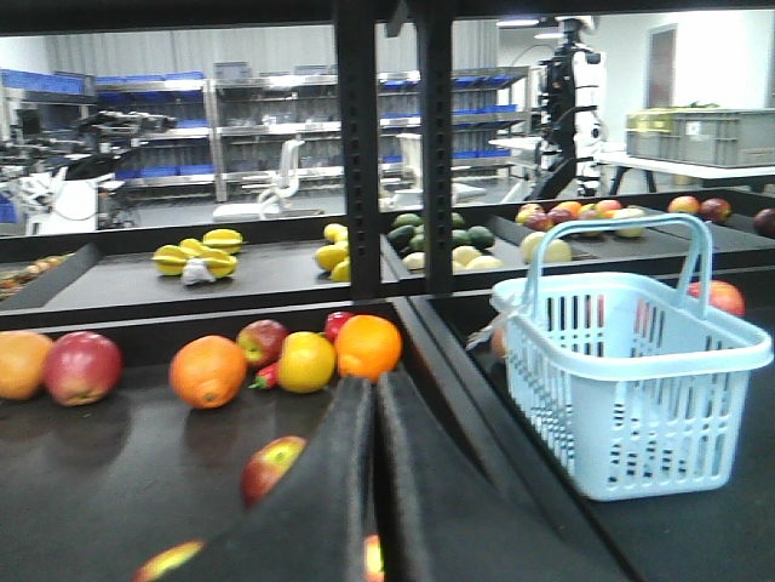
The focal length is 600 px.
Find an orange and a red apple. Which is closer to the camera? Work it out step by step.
Orange: pixel (208, 369), depth: about 75.8 cm
Red apple: pixel (262, 336), depth: about 86.6 cm
Comparison: 75.8 < 86.6
Answer: orange
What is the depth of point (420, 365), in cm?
76.3
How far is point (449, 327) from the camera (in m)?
0.93
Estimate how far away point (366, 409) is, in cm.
9.9
